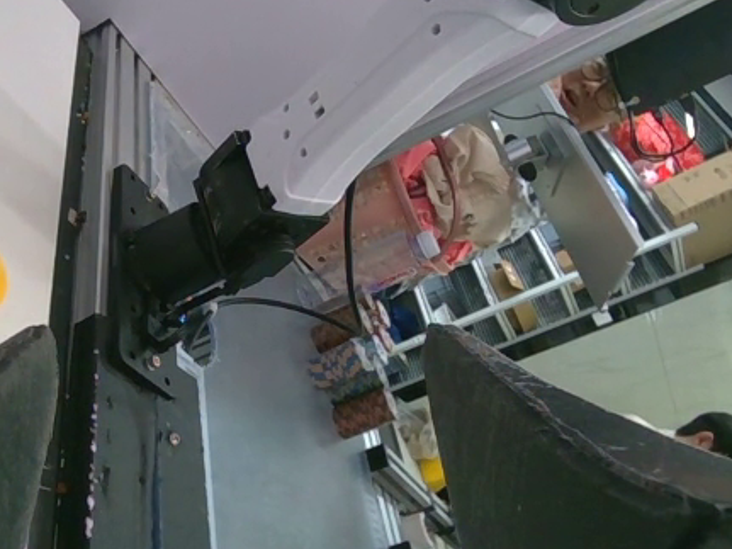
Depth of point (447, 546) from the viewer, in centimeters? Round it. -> 104 centimeters
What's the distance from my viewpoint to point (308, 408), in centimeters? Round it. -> 79 centimeters
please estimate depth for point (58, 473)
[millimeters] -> 391 millimeters
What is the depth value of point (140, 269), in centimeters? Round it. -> 51 centimeters
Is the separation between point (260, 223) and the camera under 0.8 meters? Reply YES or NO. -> YES
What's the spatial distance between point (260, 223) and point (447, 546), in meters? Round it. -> 0.71 meters
